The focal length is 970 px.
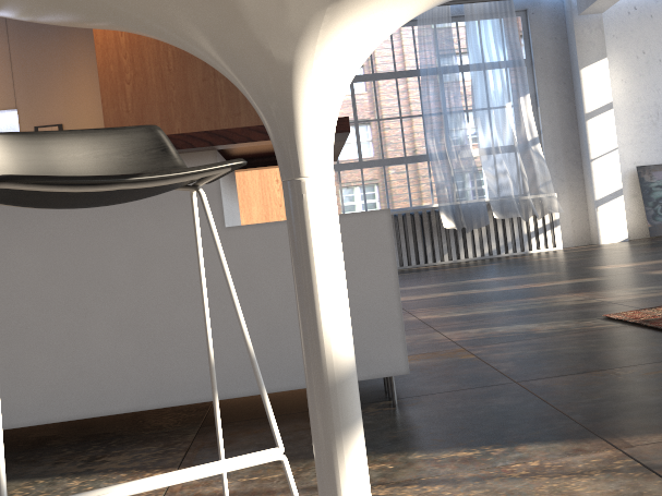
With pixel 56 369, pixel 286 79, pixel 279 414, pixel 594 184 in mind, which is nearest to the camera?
pixel 286 79

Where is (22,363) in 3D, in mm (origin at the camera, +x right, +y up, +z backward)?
(-963, -362, -3148)

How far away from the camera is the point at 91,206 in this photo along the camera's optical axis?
1.61 m

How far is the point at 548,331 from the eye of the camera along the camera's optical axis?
4672mm

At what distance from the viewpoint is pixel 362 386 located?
3745 mm

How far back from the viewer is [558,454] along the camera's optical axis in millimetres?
2307

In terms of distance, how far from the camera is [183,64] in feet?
17.2

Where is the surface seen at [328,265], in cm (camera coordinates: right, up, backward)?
(0, -2, -94)

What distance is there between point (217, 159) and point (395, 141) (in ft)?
38.0

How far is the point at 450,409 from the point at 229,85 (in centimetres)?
276

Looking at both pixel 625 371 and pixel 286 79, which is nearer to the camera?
pixel 286 79

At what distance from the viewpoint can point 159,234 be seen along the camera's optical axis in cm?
316

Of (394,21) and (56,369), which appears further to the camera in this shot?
(56,369)

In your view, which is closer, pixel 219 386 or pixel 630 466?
pixel 630 466

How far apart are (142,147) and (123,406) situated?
1.59m

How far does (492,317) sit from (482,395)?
2.50 meters

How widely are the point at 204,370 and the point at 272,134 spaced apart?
2.30m

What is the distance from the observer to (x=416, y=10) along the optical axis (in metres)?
0.95

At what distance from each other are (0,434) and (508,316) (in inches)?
177

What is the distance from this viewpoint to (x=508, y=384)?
3360 mm

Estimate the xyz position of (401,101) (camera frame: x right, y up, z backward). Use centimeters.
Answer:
(107, 222, -1459)

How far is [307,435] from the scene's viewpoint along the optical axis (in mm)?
2949

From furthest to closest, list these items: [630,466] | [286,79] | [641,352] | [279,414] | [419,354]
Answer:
[419,354] > [641,352] > [279,414] > [630,466] > [286,79]
